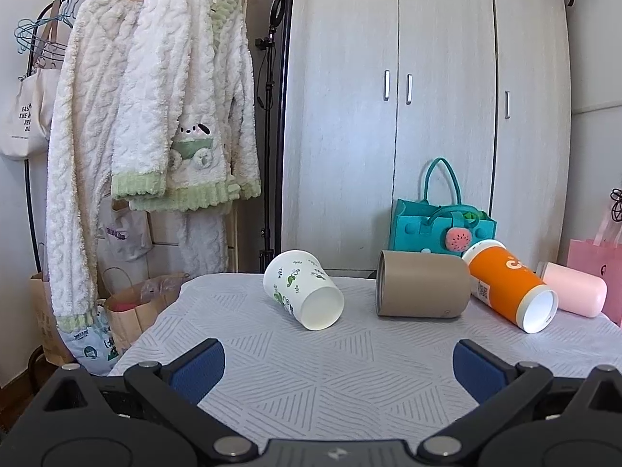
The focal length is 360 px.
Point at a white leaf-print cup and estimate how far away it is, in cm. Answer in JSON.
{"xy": [297, 281], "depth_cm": 36.8}
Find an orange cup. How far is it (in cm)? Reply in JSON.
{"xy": [507, 286], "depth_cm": 39.7}
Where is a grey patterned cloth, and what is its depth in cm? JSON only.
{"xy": [369, 377], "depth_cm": 29.2}
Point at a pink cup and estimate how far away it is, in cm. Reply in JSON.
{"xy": [582, 292], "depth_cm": 41.3}
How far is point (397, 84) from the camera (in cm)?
100.8
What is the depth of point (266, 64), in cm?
123.6
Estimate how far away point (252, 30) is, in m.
1.08
